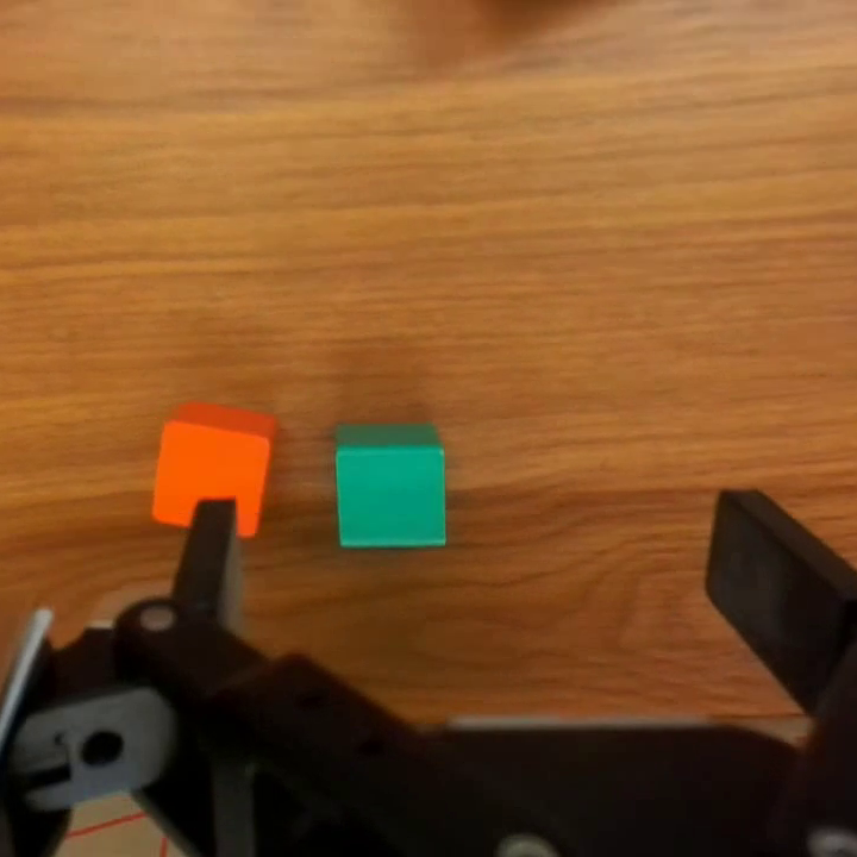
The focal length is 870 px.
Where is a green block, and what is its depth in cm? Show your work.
Position in the image: (392, 462)
Endpoints: (389, 425), (391, 547)
Span in pixels = sqrt((391 - 389)^2 + (547 - 425)^2) = 122 px
Physical span: about 3.6 cm
Depth = focal length * physical span / span in pixels = 870 * 3.6 / 122 = 25.7 cm
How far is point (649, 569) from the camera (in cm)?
27.7
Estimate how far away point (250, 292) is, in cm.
26.2
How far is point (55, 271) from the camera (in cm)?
26.3
